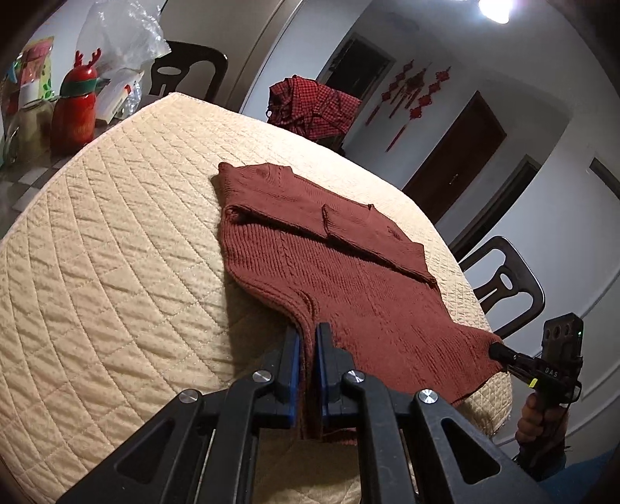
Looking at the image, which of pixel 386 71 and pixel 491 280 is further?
pixel 386 71

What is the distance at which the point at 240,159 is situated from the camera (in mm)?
358

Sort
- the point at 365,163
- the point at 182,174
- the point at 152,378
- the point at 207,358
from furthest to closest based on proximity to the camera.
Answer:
the point at 365,163
the point at 182,174
the point at 207,358
the point at 152,378

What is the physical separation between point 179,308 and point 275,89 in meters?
1.160

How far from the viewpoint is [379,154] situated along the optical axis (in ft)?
8.693

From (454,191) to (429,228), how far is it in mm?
2649

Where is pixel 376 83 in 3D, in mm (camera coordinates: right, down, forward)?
(1047, -2683, 2685)

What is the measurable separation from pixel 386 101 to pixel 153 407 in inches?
140.42

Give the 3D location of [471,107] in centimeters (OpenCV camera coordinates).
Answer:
(172.3, -163.1, 162.5)

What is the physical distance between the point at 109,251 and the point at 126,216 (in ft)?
0.153

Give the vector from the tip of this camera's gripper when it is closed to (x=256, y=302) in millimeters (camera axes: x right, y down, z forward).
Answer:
(-41, -3, 64)

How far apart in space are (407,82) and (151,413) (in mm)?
3503

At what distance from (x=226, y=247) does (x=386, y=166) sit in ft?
9.202

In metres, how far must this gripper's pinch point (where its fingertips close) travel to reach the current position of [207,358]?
0.072

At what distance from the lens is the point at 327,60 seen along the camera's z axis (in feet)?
4.537

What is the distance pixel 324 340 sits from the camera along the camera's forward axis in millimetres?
105

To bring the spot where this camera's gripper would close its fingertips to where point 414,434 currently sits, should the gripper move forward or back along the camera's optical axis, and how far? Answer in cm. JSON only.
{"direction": "back", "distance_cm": 7.1}

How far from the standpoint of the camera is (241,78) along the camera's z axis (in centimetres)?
81.4

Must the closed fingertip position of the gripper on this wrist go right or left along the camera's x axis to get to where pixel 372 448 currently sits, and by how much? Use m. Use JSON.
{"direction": "right", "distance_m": 0.018}

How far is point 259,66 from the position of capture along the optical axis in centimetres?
79.0

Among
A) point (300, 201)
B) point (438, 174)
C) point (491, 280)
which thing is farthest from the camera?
point (438, 174)

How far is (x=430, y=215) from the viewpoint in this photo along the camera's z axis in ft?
9.341

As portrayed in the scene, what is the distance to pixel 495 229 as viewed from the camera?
1.215 meters

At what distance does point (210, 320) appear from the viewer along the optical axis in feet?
0.531

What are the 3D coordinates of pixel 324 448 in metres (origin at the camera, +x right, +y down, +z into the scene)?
(0.014, 0.132, 0.134)

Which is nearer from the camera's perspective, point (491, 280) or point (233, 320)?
point (233, 320)

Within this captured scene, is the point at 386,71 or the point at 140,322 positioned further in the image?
the point at 386,71
